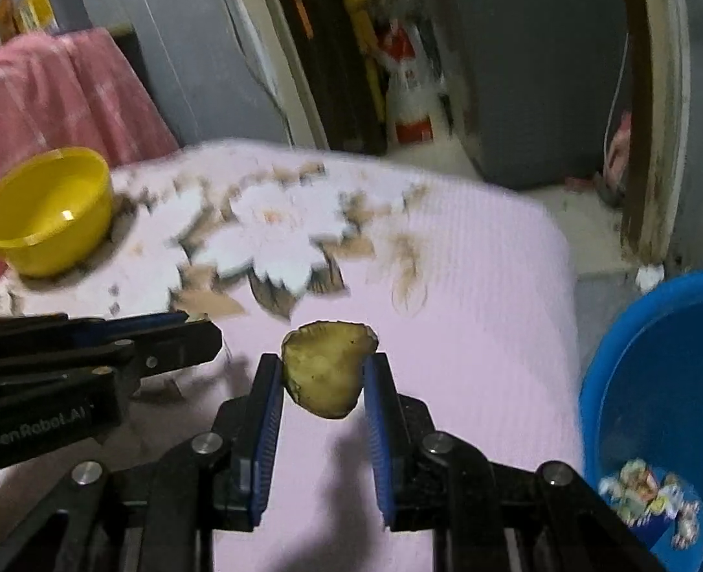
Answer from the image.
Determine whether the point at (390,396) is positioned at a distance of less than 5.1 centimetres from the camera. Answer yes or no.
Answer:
no
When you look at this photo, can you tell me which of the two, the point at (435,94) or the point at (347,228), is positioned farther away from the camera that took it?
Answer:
The point at (435,94) lies farther out.
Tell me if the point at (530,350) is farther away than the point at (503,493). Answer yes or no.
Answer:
yes
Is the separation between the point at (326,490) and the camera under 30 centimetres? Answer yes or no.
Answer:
yes
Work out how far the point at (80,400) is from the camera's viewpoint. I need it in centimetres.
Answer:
Roughly 8.5 centimetres from the viewpoint.
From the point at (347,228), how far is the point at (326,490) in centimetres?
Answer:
About 15.5 centimetres apart.
